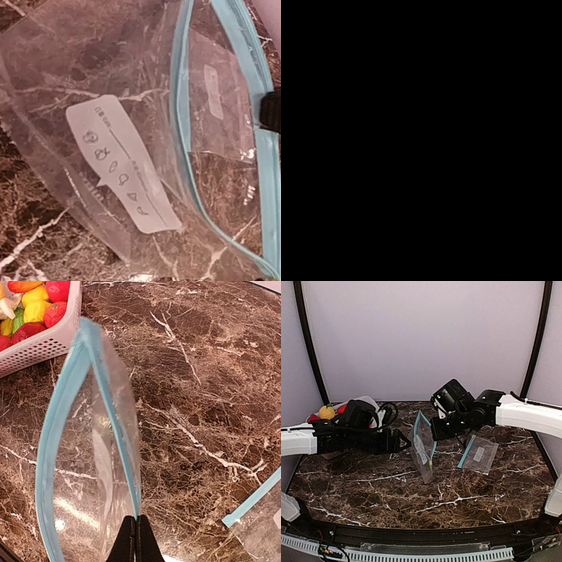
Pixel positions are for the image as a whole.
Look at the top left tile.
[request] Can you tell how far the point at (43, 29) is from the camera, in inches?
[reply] Depth: 11.4 in.
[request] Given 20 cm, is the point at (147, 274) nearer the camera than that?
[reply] No.
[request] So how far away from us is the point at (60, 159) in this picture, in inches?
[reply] The depth is 10.4 in.
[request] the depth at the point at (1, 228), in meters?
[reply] About 0.219 m.
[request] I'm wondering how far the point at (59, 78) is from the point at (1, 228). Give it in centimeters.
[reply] I'd say 15.6 cm.
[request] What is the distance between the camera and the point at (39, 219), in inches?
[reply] About 9.4 in from the camera.
